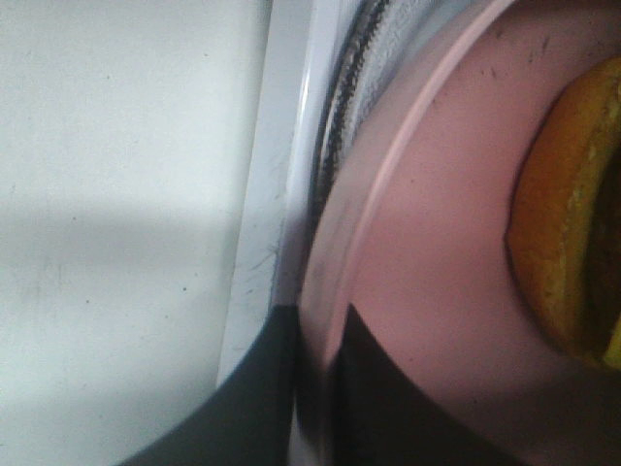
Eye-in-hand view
(1) Is the spot at pixel (119, 90) at a shallower depth than the spot at pixel (383, 402)? Write 1 for yes and 0 for no.
Solution: 0
(2) Compare the depth of the spot at pixel (212, 300) and the spot at pixel (27, 83); which is closer to the camera? Tell me briefly.
Solution: The spot at pixel (27, 83) is nearer.
(3) Estimate the camera's range to the spot at pixel (32, 244). In cm, please. Tell me briefly.
Solution: It's 15.0 cm away.
